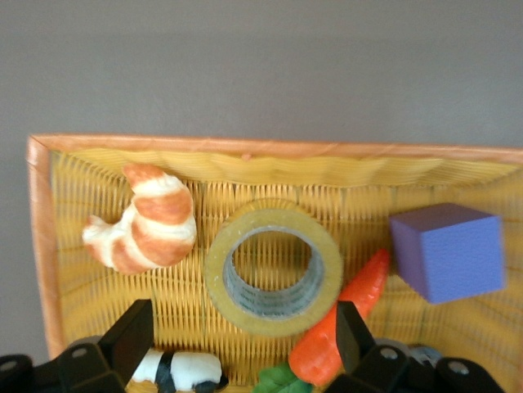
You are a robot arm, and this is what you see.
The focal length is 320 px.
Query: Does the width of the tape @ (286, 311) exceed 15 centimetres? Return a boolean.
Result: False
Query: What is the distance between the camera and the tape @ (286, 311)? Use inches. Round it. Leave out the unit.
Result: 11
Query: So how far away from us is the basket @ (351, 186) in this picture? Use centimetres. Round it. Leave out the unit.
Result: 29
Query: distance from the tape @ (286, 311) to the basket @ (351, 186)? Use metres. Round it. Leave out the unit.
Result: 0.13
